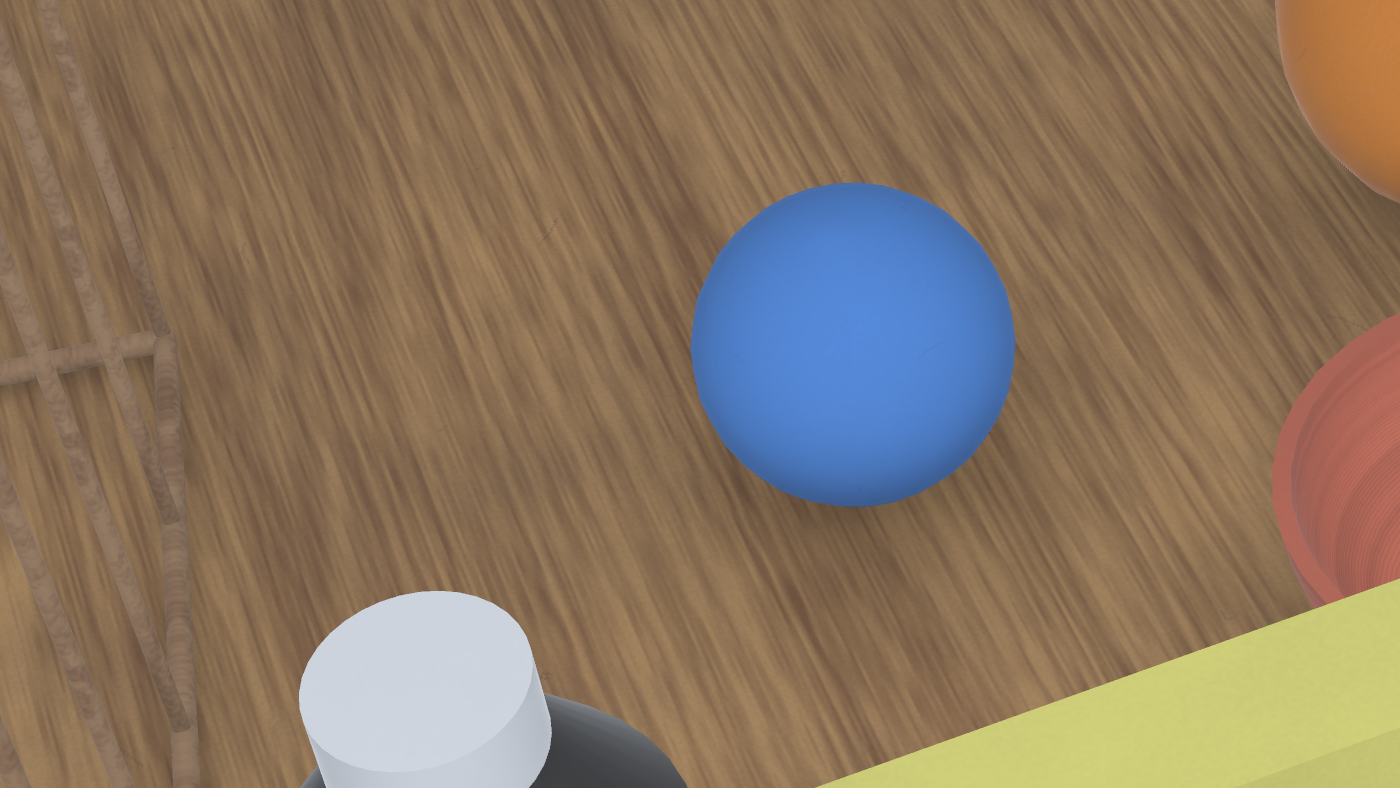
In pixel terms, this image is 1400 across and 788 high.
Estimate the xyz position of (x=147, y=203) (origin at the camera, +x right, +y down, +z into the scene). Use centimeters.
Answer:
(-10.8, -3.7, 76.4)

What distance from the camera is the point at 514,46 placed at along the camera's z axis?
0.781 metres

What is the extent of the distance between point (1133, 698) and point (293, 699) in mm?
254

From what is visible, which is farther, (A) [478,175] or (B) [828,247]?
(A) [478,175]

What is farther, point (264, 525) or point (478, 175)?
point (478, 175)

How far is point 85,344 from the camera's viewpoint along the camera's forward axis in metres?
0.730

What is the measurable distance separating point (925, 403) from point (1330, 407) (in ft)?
0.215

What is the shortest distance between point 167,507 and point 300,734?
2.15 inches

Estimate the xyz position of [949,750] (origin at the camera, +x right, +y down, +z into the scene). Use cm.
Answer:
(2.8, 4.0, 44.0)

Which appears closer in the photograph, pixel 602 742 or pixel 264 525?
pixel 602 742

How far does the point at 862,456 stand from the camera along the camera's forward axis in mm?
645

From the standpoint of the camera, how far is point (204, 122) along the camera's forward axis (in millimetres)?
779

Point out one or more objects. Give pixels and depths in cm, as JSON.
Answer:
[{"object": "ball", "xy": [853, 345], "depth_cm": 63.8}]

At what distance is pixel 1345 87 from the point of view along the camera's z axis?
670mm

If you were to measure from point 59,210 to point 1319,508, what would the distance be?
0.689ft

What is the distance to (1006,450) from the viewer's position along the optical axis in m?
0.681

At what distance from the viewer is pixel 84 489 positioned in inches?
24.25

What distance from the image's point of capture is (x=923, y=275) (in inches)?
25.30
